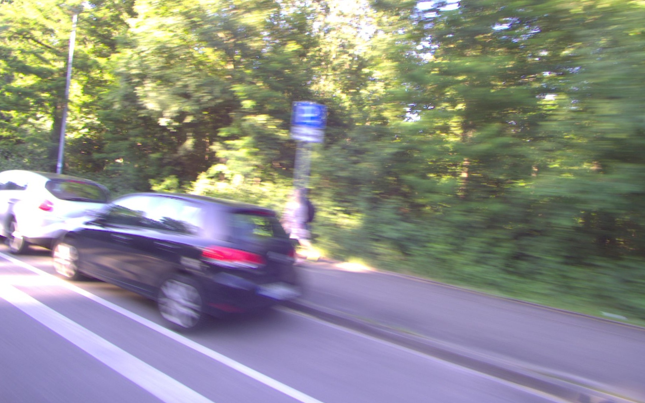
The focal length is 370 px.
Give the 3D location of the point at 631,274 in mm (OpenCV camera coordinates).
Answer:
(5973, 1353, 7096)

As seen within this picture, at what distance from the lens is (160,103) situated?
12.7m

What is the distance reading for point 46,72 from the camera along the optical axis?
1733 centimetres

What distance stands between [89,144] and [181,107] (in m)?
11.4

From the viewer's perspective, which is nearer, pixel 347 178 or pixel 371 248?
pixel 371 248

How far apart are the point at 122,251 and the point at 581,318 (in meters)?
7.37

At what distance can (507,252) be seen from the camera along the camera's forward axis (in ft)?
28.2

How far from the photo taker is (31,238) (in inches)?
250

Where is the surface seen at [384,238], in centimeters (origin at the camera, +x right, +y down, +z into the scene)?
(169, 98, 1000)

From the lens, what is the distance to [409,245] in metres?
9.28

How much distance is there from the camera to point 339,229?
35.5ft

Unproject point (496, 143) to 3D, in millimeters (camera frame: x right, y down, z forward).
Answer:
(3793, -1207, 8046)

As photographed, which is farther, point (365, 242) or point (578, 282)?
point (365, 242)

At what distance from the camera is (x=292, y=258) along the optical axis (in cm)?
460

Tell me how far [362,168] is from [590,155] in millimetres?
5697

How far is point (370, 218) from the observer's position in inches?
420

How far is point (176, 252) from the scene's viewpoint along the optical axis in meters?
4.09

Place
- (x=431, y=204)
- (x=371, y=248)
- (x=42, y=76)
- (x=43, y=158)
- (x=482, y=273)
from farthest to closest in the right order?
(x=43, y=158) > (x=42, y=76) > (x=431, y=204) > (x=371, y=248) > (x=482, y=273)

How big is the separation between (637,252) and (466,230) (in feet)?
11.7

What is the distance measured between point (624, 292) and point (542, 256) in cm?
159

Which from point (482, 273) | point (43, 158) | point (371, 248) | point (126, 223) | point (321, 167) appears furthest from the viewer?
point (43, 158)

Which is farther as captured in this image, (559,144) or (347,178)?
(347,178)

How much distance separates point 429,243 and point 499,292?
2.19 metres
